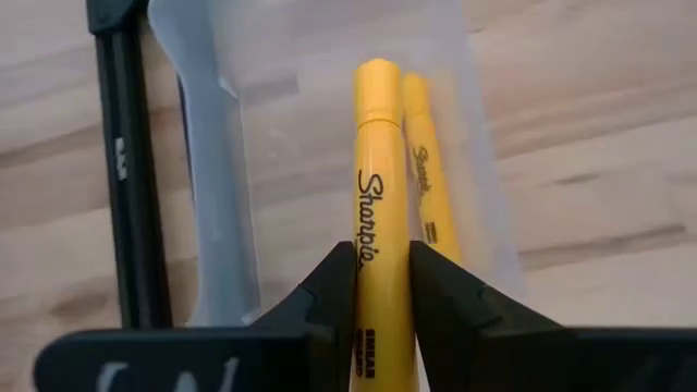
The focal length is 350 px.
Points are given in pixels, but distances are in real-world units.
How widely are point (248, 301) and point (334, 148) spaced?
0.361 feet

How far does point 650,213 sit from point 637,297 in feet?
0.16

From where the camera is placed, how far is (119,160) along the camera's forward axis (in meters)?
0.22

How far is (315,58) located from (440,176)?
0.12 meters

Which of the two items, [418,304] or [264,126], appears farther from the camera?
[264,126]

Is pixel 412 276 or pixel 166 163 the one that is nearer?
pixel 412 276

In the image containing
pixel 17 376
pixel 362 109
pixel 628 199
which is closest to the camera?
pixel 362 109

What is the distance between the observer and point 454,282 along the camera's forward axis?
76mm

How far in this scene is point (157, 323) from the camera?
21.1cm

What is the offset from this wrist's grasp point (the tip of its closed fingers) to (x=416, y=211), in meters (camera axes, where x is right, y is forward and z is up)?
(0.027, 0.094, 0.012)

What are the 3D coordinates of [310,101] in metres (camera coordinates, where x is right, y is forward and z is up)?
(-0.027, 0.234, 0.065)

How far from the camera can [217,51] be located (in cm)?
24.5

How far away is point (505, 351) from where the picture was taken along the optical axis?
50 millimetres

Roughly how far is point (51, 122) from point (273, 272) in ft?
0.66

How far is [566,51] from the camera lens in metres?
0.22

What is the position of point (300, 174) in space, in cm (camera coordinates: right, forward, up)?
(-3.3, 22.9, 1.6)

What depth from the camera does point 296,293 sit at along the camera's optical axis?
0.07 metres

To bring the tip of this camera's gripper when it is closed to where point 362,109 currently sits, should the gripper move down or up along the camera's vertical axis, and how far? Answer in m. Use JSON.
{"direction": "up", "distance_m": 0.047}

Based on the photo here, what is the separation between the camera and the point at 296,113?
234 millimetres

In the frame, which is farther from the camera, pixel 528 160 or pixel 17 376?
pixel 17 376

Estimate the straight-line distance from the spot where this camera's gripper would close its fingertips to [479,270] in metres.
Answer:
0.12

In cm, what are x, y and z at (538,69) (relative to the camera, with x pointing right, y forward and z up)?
(11.7, 22.0, 8.2)

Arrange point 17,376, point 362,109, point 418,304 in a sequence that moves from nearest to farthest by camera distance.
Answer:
point 418,304
point 362,109
point 17,376

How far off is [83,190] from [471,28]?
28.6 cm

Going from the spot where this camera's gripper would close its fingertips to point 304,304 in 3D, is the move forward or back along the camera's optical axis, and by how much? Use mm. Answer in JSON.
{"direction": "back", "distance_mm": 42}

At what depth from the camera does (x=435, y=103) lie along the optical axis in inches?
8.81

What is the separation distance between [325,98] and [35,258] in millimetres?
229
